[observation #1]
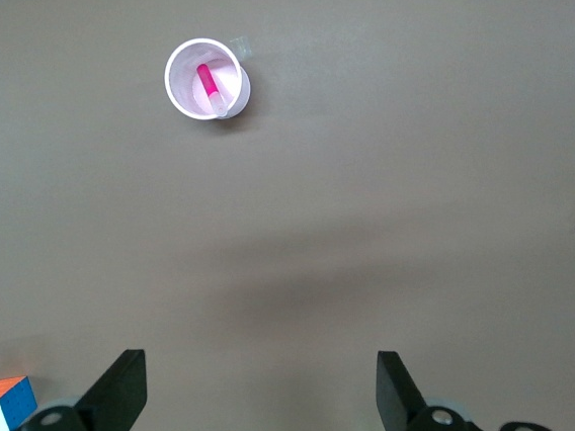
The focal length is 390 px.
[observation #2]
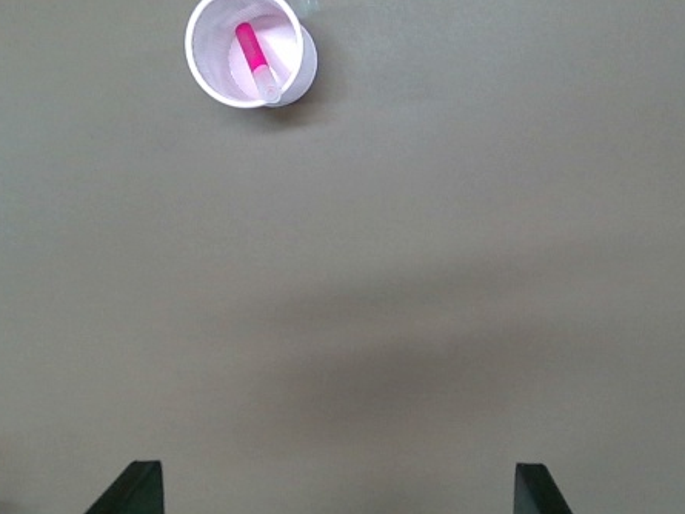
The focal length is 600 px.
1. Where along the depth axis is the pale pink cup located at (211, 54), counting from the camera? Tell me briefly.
The camera is 49.6cm from the pale pink cup located at (211, 54).
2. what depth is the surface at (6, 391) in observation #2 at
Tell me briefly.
The camera is 63.6cm from the surface at (6, 391) in observation #2.
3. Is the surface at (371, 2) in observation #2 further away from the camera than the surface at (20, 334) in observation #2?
no
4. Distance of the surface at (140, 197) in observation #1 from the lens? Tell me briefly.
Roughly 57.4cm.
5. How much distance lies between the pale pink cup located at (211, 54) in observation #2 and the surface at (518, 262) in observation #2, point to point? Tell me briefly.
About 32.9cm.
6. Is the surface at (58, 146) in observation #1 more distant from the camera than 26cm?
yes
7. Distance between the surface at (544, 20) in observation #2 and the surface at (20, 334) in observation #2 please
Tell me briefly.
Looks like 58.9cm.
